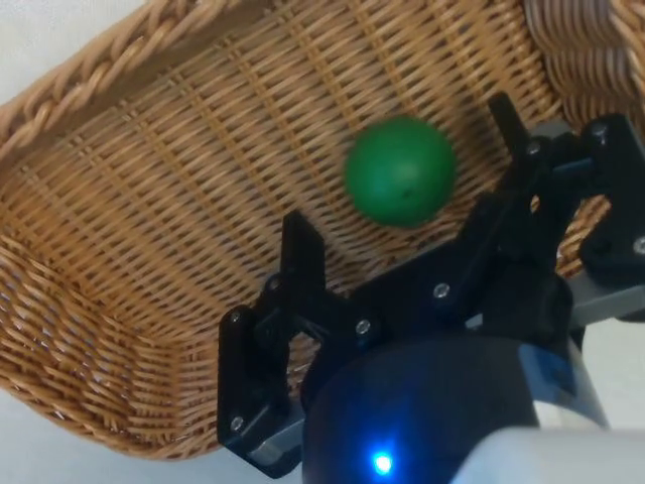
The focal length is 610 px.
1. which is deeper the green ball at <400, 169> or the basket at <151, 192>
The basket
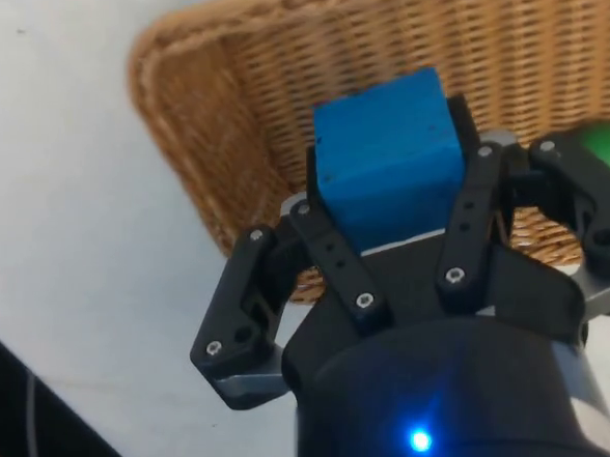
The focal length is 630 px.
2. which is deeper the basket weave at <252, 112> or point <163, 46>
The basket weave at <252, 112>
